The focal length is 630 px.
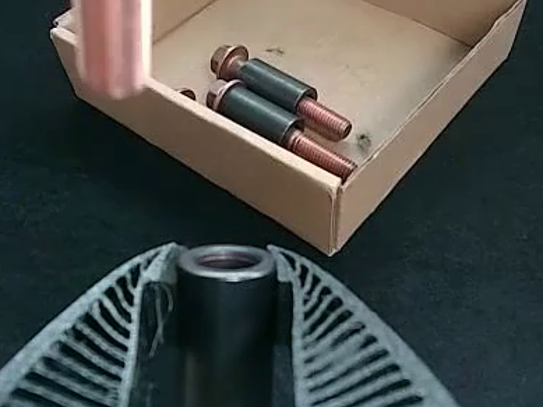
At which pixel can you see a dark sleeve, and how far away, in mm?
[224,368], 119 mm

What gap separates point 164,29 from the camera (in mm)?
341

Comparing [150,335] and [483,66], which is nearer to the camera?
[150,335]

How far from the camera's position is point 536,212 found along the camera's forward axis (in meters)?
0.27

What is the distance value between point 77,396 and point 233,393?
0.123 ft

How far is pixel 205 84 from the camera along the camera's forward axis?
12.65 inches

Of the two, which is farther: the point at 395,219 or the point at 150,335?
the point at 395,219

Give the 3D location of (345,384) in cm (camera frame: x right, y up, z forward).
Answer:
(1.1, -2.6, 9.4)

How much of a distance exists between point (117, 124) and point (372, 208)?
0.445 ft

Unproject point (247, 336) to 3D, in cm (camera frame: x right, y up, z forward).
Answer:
(-0.4, -2.4, 11.9)

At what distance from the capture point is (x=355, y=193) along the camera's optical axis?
0.747 ft

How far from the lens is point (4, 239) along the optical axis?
268 mm

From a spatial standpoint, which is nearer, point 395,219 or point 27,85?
point 395,219

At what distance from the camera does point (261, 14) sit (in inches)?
13.82

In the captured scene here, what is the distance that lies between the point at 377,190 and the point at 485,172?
0.06 metres

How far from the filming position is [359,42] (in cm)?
33.1

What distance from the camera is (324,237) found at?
24.0cm

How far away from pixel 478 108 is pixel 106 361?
25.3 cm
